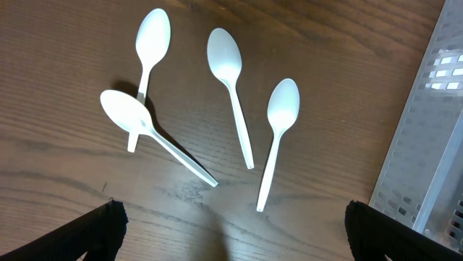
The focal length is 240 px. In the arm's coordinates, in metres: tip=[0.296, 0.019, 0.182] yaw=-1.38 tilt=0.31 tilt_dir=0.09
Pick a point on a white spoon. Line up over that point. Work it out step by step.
White spoon: at (224, 56)
Going straight down, the gripper lands at: (227, 135)
Error right in the image ≈ -0.004 m
Error up in the image ≈ 0.090 m
Image right, in the arm's axes = (cos(yaw), sin(yaw)) = (cos(-1.38), sin(-1.38)) = (0.190, -0.982)
Image up, in the arm's axes = (-sin(yaw), cos(yaw)) = (0.982, 0.190)
Move = error right × image right + error up × image up = -0.004 × (0.190, -0.982) + 0.090 × (0.982, 0.190) = (0.088, 0.021) m
New position = tip + move = (0.296, 0.019) + (0.088, 0.021) = (0.384, 0.040) m
Length of the move = √(0.088² + 0.021²) = 0.090 m
Lined up to begin with (within 0.02 m)? 0.090 ≥ 0.02, so no
